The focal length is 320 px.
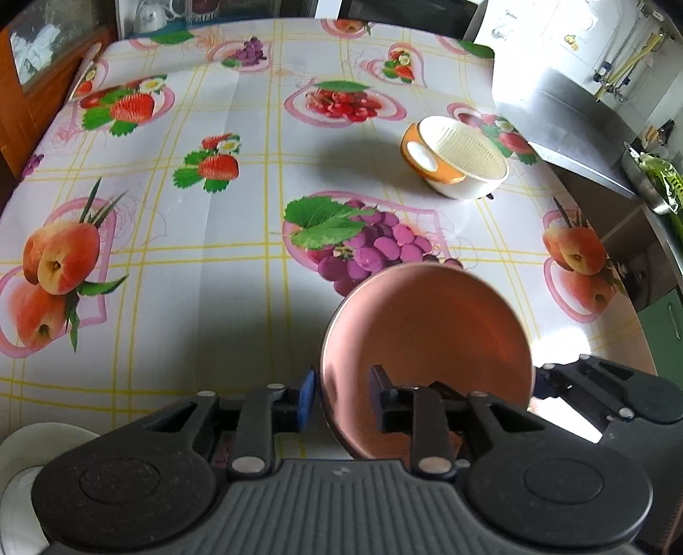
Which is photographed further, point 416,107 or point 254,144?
point 416,107

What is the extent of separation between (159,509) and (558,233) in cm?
47.5

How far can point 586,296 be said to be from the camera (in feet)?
1.032

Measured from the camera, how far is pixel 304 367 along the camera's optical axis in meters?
0.217

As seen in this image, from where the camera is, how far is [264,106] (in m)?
0.351

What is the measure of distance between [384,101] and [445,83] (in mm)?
186

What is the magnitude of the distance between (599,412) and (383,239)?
223mm

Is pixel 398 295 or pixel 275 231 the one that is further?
pixel 275 231

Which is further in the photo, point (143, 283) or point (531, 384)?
point (143, 283)

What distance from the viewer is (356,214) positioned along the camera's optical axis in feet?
0.953

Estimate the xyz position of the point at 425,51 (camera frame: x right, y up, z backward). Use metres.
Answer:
(0.161, 0.472, -0.463)

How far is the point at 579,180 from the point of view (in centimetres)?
112.2

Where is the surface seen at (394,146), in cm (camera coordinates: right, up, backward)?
(6.4, 18.5, -35.8)

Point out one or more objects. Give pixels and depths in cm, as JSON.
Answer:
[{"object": "fruit-print tablecloth", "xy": [171, 239], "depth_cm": 23.9}, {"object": "terracotta-pink bowl", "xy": [427, 342], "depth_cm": 18.3}, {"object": "steel counter", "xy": [576, 111], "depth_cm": 89.5}]

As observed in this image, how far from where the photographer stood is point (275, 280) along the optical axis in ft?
0.794

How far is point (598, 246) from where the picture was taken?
33.0 centimetres

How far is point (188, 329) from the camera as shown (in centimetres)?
21.0

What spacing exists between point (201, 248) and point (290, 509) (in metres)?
0.234
